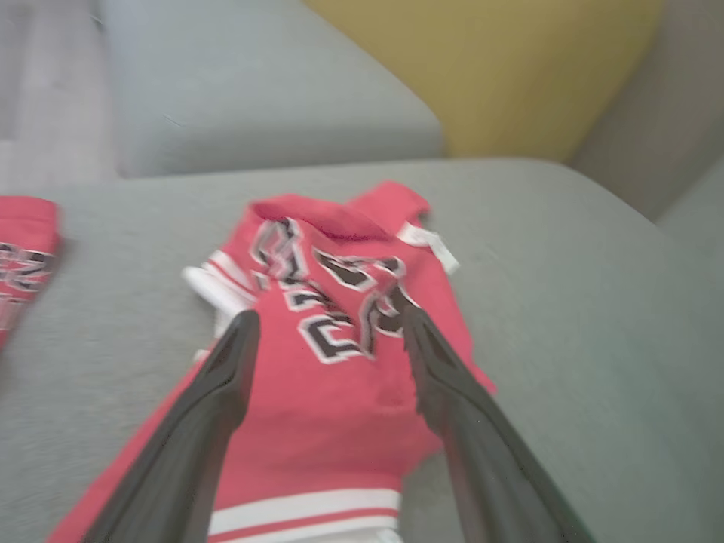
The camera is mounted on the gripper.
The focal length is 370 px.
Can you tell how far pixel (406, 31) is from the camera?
87.3 cm, roughly.

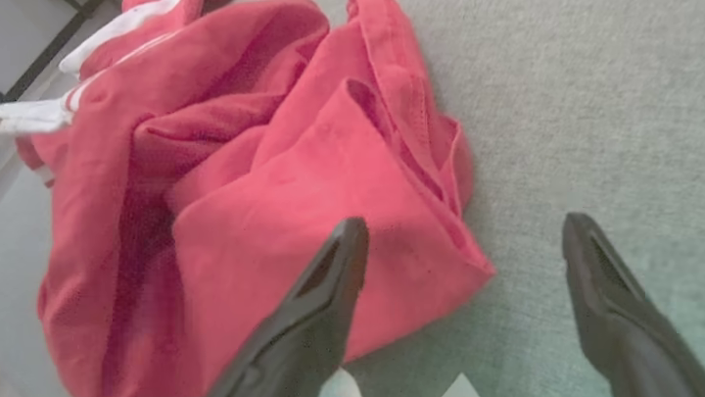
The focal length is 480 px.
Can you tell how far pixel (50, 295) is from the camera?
16.5 cm, roughly.

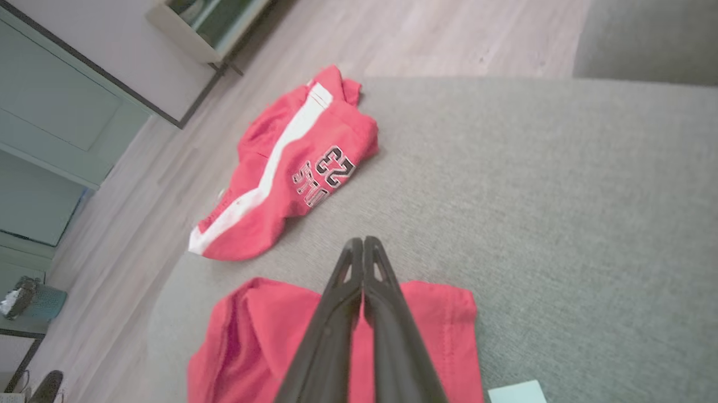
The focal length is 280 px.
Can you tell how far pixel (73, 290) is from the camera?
170.6 cm, roughly.

